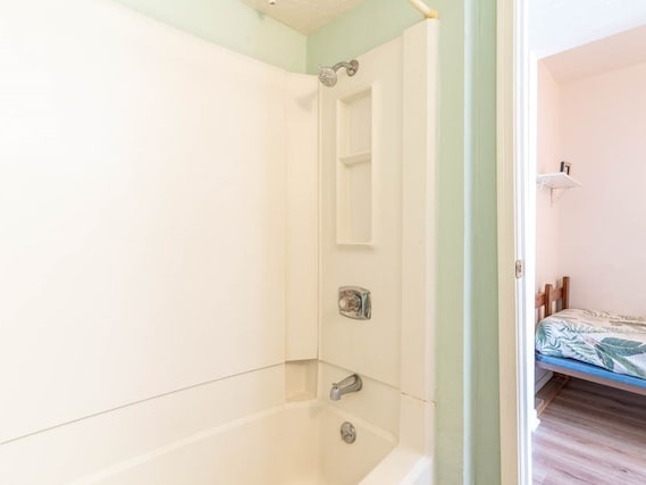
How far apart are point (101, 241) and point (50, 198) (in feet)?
0.56

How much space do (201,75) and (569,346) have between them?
9.59ft

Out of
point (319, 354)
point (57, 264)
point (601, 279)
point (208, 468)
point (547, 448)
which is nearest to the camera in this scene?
point (57, 264)

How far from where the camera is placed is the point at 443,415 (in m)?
1.07

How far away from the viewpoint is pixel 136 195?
1114mm

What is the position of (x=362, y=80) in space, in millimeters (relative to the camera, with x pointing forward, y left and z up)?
(1310, -161, 648)

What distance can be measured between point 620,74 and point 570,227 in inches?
58.8

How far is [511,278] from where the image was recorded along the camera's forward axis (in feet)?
3.22

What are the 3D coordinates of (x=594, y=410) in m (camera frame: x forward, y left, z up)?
(2.51, -2.15, -1.33)

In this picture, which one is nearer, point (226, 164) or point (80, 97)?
point (80, 97)

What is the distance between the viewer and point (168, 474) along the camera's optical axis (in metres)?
1.14

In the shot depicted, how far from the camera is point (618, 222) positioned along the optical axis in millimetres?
3004

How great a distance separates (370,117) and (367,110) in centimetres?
4

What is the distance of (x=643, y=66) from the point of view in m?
2.89

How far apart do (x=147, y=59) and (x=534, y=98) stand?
4.87 feet

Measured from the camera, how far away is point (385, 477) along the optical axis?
1000mm

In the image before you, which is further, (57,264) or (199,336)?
(199,336)

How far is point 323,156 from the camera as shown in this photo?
58.9 inches

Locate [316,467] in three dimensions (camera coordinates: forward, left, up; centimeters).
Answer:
(145, 3, -99)

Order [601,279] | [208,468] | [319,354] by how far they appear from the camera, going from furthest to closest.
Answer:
[601,279]
[319,354]
[208,468]

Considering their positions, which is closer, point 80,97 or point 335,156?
point 80,97

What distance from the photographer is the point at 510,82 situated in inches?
39.0

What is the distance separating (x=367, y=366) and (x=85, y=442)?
932 millimetres
